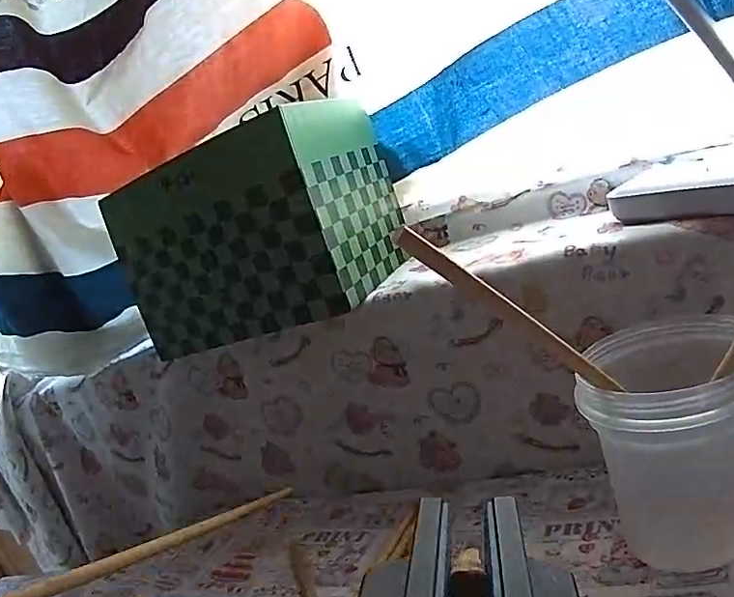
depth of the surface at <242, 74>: 468mm.
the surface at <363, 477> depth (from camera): 428mm.
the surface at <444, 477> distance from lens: 401mm.
